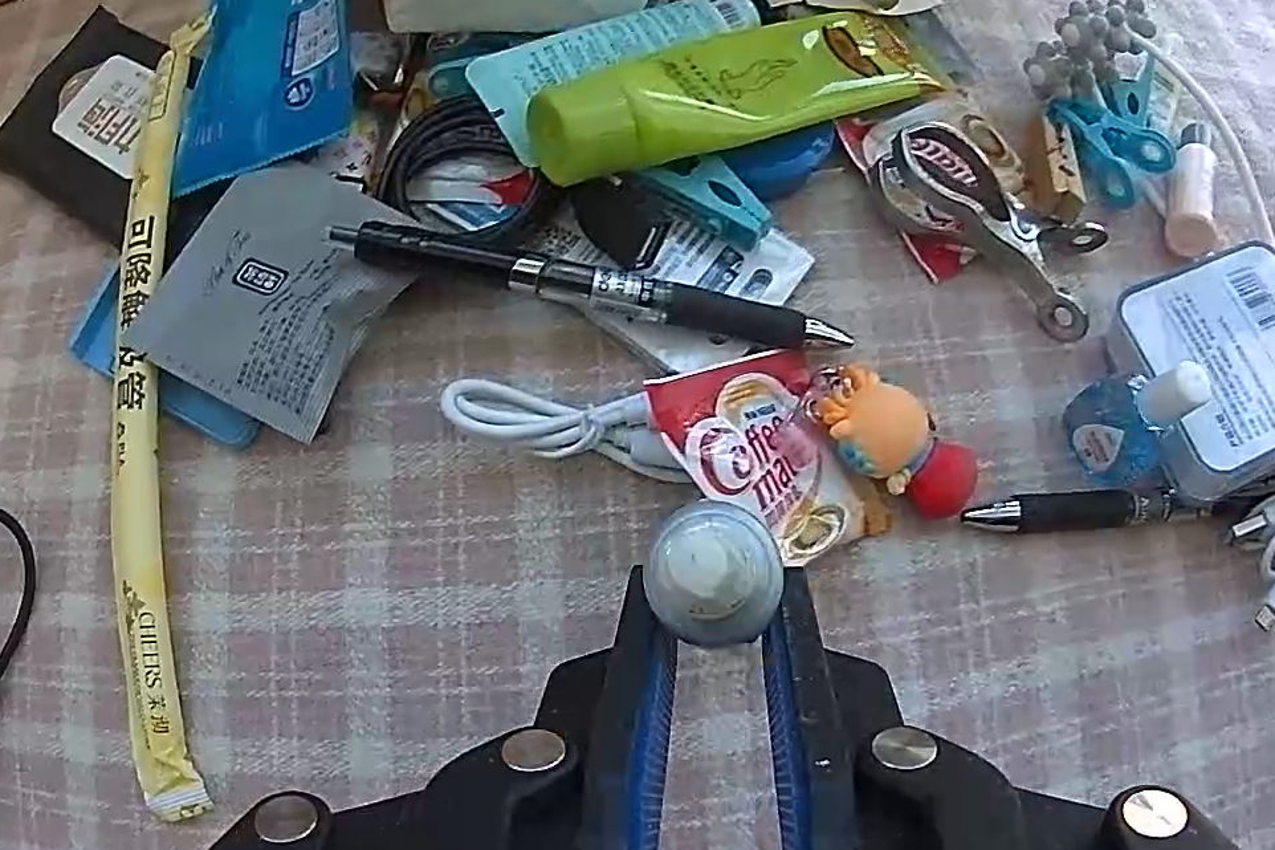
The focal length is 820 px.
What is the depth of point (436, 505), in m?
0.199
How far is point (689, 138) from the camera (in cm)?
21.0
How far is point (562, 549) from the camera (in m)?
0.200
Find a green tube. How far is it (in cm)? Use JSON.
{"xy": [722, 96], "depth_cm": 22.1}
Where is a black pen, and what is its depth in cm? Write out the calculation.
Position in the image: (603, 281)
Edges: (340, 232), (854, 343)
Size in pixels = √((854 - 340)² + (343 - 232)²) = 526 px
Real size ≈ 14.1 cm
Depth = focal length · real size / size in pixels = 820 · 14.1 / 526 = 22.0 cm
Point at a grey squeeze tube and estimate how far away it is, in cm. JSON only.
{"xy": [716, 586], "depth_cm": 10.4}
